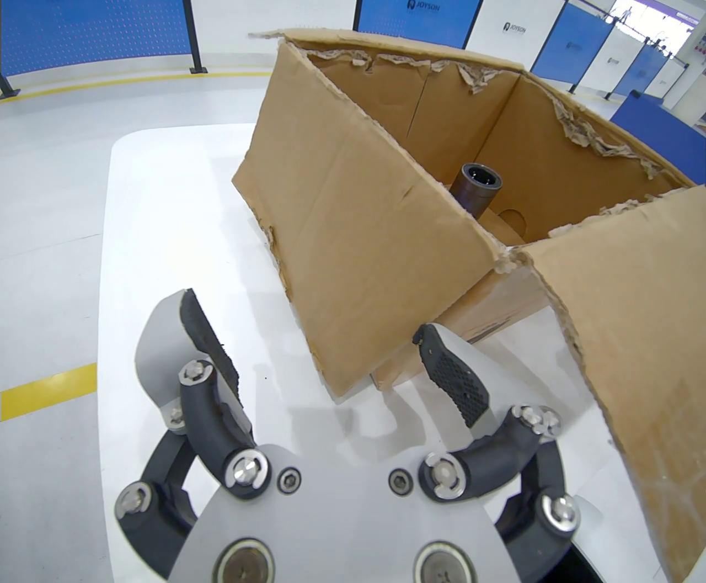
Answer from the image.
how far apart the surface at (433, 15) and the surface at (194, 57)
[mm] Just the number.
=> 2401
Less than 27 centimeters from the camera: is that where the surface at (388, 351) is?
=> Yes.
